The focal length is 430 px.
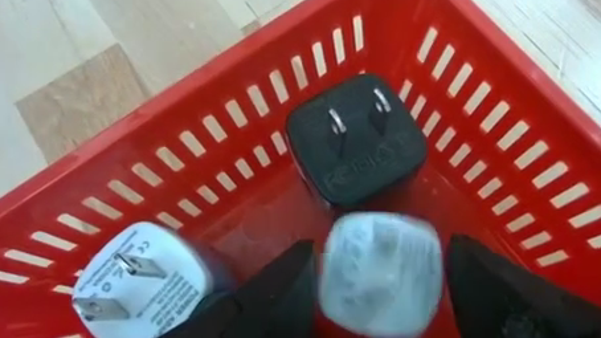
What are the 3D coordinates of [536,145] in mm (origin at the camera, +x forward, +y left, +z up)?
(107, -62, 6)

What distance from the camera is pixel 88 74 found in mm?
184

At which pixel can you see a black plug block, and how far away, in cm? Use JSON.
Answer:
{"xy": [355, 138], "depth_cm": 11.6}

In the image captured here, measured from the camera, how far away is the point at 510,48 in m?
0.098

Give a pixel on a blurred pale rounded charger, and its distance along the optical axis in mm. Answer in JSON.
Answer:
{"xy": [376, 272], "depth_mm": 97}

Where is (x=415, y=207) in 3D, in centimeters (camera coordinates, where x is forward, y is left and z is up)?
(14.6, -4.0, -1.3)

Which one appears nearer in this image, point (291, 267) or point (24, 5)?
point (291, 267)

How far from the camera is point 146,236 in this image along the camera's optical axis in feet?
0.386

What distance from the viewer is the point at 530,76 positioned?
3.77 inches

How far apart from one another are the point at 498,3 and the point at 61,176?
6.67 inches

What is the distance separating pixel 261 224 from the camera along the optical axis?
15.0 centimetres

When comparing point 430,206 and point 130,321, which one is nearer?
point 130,321

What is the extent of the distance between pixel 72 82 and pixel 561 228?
18.7cm

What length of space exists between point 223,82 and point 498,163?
3.23 inches

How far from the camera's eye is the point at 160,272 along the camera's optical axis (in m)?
0.114

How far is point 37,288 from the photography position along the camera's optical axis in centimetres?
12.5

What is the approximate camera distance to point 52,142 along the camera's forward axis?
0.175m

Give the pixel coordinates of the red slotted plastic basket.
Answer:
[543,180]

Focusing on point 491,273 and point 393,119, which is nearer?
point 491,273

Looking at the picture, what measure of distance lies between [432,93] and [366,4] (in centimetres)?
3.5
